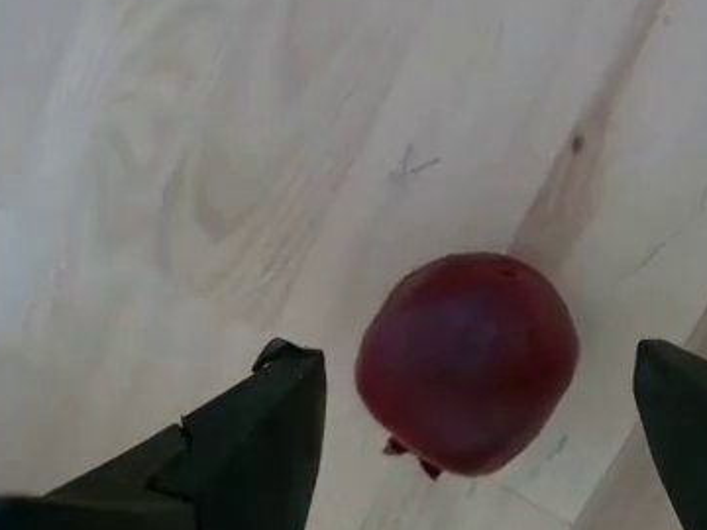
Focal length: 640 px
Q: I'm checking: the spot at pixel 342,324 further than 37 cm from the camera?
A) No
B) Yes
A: A
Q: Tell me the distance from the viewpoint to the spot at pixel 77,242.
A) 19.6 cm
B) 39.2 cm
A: A
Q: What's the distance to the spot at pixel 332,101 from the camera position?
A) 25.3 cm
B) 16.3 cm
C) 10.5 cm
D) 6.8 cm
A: B
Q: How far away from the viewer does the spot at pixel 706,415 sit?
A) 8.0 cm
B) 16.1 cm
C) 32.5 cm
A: A
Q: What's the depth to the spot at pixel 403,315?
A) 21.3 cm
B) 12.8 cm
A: B
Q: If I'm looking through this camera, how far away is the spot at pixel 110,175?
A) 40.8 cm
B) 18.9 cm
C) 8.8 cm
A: B
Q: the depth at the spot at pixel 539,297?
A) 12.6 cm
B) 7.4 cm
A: A
